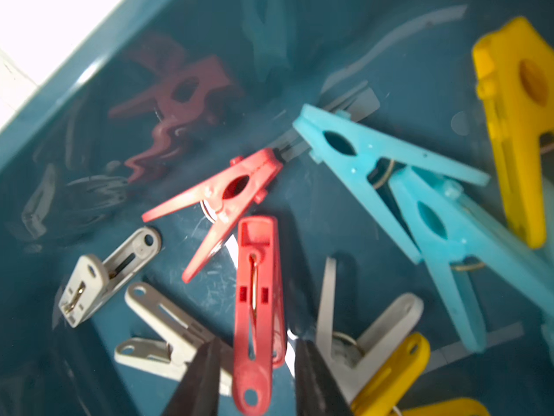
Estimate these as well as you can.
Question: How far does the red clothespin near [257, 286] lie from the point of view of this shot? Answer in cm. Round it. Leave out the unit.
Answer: 10

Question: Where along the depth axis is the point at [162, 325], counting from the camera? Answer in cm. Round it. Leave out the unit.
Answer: 11

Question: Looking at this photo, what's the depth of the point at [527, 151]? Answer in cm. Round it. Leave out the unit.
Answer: 8

